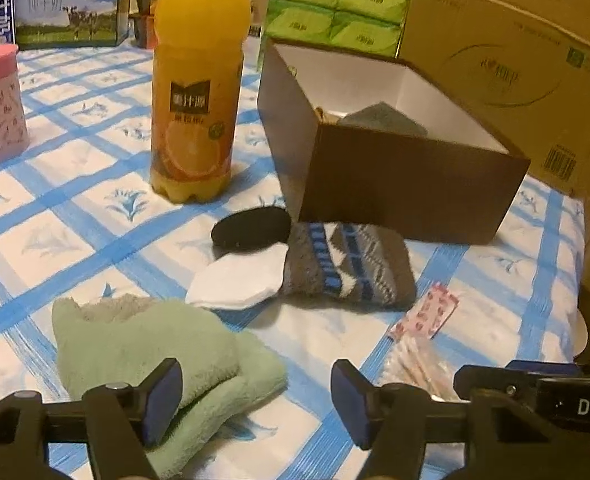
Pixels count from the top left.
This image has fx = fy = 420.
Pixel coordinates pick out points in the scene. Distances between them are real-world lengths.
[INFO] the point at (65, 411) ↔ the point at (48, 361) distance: 20.3 cm.
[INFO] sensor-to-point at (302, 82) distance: 64.2 cm.
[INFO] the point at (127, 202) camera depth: 39.7 cm.
